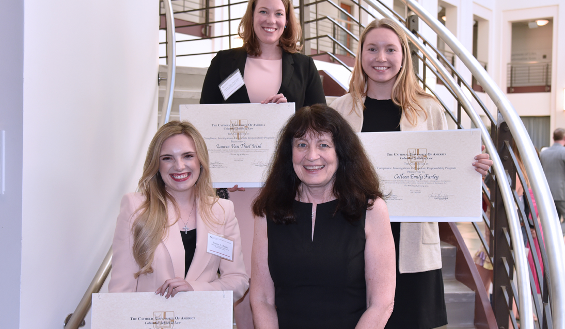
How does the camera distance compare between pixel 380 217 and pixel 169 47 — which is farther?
pixel 169 47

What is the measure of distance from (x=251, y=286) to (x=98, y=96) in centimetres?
113

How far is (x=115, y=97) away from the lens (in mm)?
2267

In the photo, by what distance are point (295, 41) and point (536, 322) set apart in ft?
8.61

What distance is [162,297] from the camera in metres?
1.37

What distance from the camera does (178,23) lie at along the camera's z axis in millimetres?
7808

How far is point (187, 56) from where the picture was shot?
24.8 ft

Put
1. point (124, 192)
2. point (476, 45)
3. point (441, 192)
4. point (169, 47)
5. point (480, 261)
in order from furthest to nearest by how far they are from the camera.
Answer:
point (476, 45)
point (480, 261)
point (169, 47)
point (124, 192)
point (441, 192)

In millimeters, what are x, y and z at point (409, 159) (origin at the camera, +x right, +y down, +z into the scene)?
(490, -19, 1808)

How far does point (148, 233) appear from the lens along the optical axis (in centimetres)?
167

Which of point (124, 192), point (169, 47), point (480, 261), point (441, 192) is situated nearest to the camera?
point (441, 192)

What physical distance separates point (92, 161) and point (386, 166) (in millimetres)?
1242

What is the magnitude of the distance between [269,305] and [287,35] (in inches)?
49.1

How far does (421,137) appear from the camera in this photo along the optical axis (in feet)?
5.85

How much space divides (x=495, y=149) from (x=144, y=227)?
152 cm

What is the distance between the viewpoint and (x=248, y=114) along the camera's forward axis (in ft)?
6.49

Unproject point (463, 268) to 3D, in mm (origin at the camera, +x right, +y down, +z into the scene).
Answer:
(1154, 666, 2990)

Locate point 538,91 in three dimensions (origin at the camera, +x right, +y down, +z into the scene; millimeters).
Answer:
(7211, -2059, 13223)

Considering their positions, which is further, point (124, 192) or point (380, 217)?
point (124, 192)

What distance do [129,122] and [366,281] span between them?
5.12 feet

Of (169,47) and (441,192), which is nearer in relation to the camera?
(441,192)

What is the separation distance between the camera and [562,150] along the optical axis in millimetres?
5661

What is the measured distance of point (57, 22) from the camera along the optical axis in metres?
1.72
